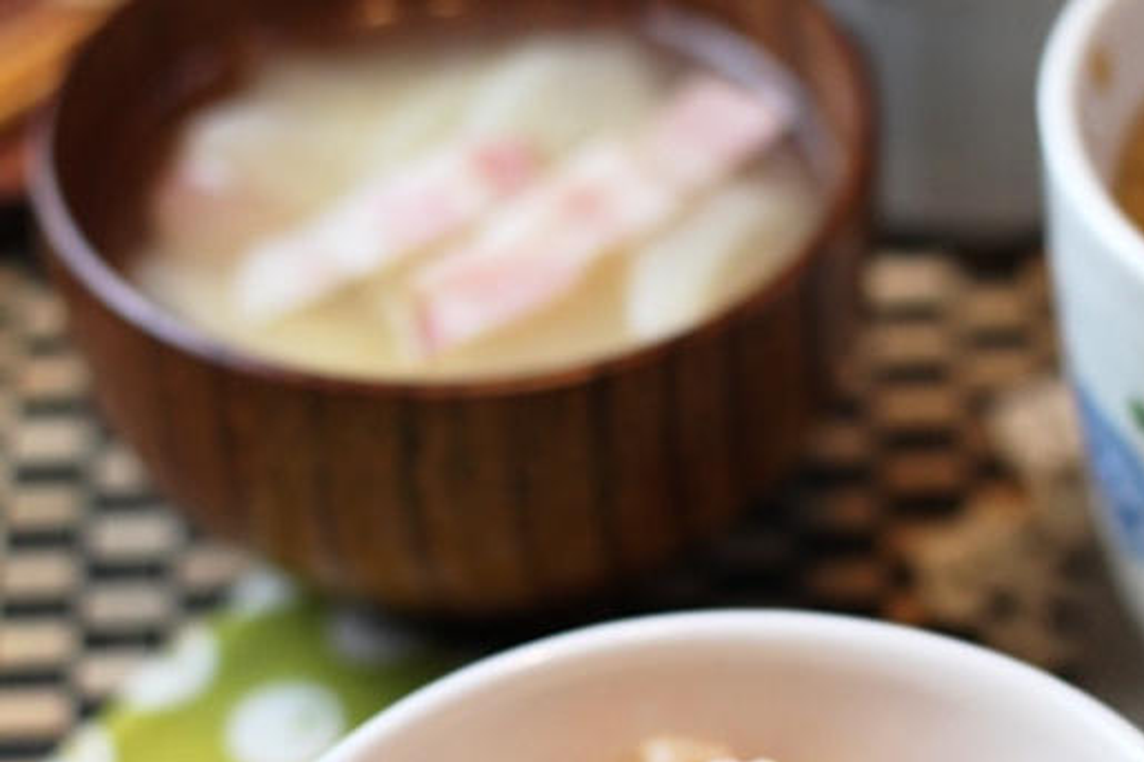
<question>Please tell me the depth of the sliced ham at (591, 212) as seen from the camera. (in centimeters) No need to be exact. Just the number.</question>
<answer>55</answer>
<question>Could you tell me how far apart pixel (1, 96) and the sliced ham at (591, 212) really are? (in centimeters) No need to be exact. Just the number.</question>
<answer>14</answer>
<question>Compare the depth of pixel (1, 96) and pixel (518, 692); which is closer to the camera?</question>
<answer>pixel (518, 692)</answer>
<question>Compute the norm of the vector from pixel (41, 409) to pixel (518, 692). (in centimeters) No need to be exact. Just the number.</question>
<answer>20</answer>
<question>Along the viewing direction, how far away is pixel (41, 409)? (in centimeters) No need to be exact. Just the number.</question>
<answer>60</answer>
